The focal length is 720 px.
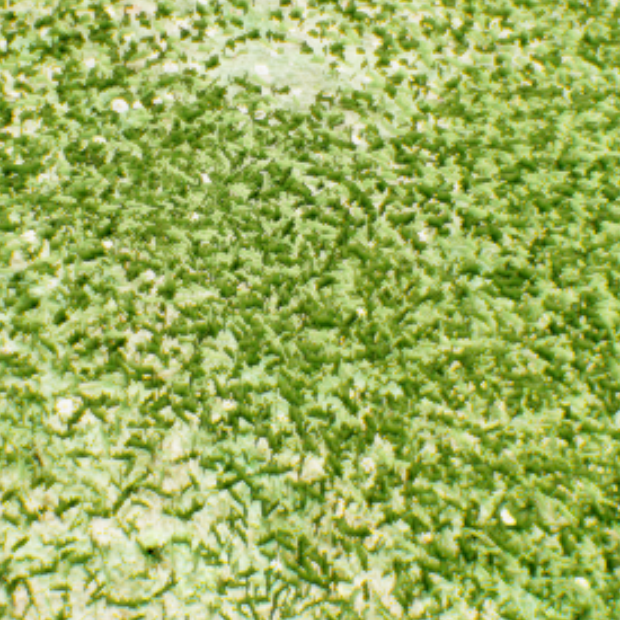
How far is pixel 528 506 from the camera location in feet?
11.5

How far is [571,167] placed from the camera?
481 cm

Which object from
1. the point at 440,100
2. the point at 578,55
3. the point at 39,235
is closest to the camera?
the point at 39,235

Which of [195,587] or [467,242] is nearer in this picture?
[195,587]

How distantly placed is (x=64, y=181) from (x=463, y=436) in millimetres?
2473

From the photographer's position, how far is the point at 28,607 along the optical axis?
2.93 meters

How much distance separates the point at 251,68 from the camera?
4720 mm

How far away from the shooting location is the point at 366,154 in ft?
14.4

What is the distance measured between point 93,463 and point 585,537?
2133 millimetres

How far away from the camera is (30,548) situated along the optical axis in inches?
120

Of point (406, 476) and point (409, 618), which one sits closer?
point (409, 618)

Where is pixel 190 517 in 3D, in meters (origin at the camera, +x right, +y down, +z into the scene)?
(-0.51, 0.84, 3.18)

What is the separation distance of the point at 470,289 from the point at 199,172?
5.36ft

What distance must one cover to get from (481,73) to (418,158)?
1256mm

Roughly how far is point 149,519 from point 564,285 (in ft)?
8.17

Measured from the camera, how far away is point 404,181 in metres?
4.44

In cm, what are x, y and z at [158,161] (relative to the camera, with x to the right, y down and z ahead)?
(-90, -89, 411)

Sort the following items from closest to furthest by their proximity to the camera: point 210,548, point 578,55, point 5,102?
point 210,548 → point 5,102 → point 578,55

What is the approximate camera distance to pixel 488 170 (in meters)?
4.60

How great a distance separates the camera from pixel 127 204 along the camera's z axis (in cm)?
393

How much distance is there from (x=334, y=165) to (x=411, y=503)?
1.97 metres

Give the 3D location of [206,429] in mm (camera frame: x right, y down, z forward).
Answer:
(-487, 521, 3413)
